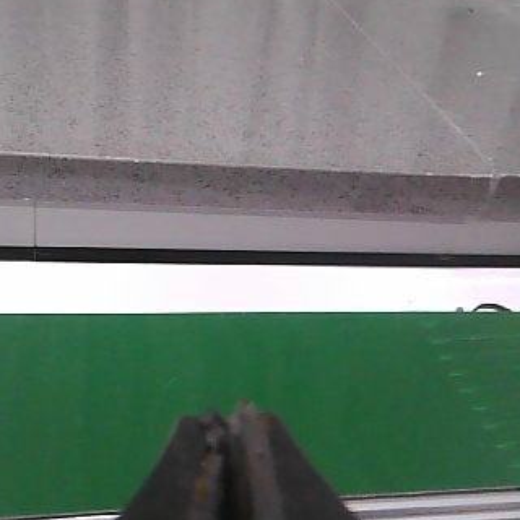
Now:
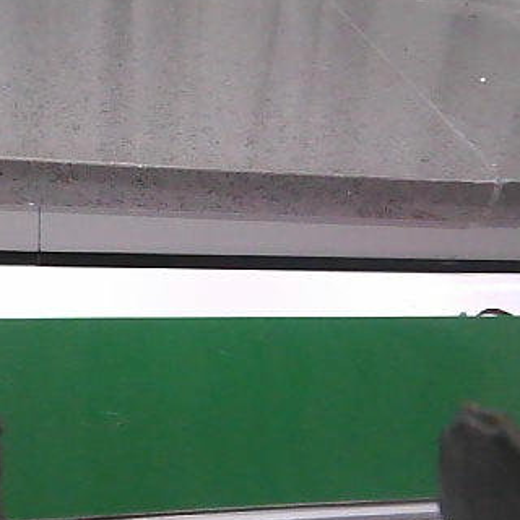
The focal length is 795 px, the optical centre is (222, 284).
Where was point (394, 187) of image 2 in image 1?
[390, 182]
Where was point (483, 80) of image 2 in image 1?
[479, 74]
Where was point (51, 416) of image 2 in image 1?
[47, 412]
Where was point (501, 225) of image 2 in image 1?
[497, 219]
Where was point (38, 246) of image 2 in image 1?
[33, 241]
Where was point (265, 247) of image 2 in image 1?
[262, 242]
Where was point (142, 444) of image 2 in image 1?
[138, 440]
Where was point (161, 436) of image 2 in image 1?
[157, 431]
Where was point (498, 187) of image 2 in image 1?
[494, 181]
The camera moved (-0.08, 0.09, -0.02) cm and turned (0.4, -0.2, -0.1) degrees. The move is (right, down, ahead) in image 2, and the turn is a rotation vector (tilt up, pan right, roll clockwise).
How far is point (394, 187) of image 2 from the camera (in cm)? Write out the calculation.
In image 1: (390, 182)
Lens distortion: small
With the camera's turn undone = (390, 182) rotated by (-0.4, 0.2, 0.1) degrees = (393, 188)
Parallax in x = 393 - 394 = -1 px, too small to triangulate
Depth by eye ≈ 65.1 cm
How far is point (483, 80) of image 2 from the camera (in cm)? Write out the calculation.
In image 1: (479, 74)
Lens distortion: small
With the camera's turn undone = (479, 74) rotated by (-0.4, 0.2, 0.1) degrees = (482, 80)
Parallax in x = 482 - 483 = -1 px, too small to triangulate
Depth by eye ≈ 89.2 cm
